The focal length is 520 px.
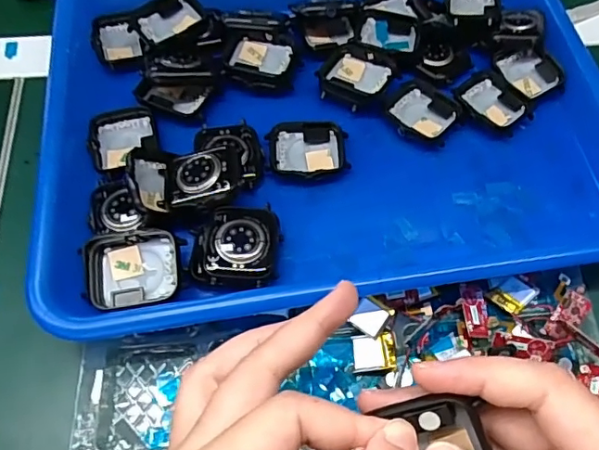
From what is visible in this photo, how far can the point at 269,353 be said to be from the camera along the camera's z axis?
18.3 centimetres

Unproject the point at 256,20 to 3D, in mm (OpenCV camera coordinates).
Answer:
(-26, -129, 339)

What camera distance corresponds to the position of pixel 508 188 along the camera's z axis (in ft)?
0.98

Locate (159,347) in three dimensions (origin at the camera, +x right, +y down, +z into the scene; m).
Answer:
(-0.070, 0.062, 0.272)

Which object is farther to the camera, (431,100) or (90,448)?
(431,100)

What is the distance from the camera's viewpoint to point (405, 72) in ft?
1.11

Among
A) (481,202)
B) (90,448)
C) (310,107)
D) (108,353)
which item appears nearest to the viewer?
(90,448)

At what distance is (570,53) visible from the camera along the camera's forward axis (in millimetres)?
329

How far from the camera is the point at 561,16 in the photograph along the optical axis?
342mm

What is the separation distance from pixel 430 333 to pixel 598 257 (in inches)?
3.91

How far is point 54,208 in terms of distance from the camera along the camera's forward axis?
0.27m

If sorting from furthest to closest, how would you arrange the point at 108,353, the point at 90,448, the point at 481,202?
the point at 481,202 → the point at 108,353 → the point at 90,448

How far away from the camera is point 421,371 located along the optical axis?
0.16 meters

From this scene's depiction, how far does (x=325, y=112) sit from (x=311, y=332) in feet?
0.56

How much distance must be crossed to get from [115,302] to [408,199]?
16.3cm

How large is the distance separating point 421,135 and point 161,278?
16.9 cm

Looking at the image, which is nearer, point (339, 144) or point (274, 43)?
point (339, 144)

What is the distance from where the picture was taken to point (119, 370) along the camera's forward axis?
10.49 inches

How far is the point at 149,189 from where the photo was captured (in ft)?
0.95

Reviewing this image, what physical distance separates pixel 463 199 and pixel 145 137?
0.19m

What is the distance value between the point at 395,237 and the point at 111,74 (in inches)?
7.97

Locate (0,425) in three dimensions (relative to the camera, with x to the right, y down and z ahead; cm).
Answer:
(-14.0, 9.5, 25.9)

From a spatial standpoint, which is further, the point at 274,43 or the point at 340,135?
the point at 274,43
